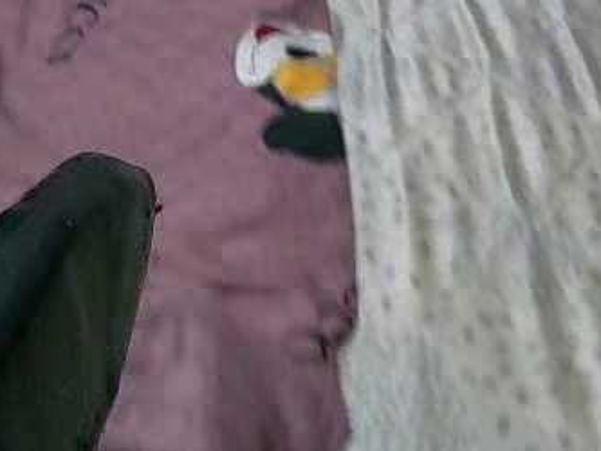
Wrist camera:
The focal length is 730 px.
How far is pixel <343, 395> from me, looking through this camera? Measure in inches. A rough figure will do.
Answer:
14
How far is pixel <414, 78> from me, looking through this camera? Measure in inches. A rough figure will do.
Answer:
20
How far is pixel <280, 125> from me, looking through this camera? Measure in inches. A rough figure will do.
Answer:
18
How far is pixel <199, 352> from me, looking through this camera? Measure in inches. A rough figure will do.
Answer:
11
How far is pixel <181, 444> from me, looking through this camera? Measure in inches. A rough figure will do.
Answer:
10
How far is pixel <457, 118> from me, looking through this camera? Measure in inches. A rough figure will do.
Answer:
19
